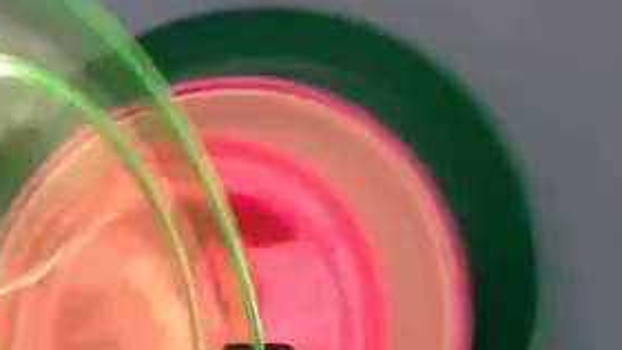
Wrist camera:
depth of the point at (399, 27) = 0.361 metres.
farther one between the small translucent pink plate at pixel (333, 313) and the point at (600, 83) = The point at (600, 83).
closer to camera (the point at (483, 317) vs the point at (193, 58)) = The point at (483, 317).
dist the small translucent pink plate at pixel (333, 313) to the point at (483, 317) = 0.051 metres.
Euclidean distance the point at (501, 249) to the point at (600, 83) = 0.102 metres.
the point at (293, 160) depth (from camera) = 0.281 metres.
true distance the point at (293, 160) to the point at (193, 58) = 0.079 metres.
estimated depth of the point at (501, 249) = 0.262 metres.
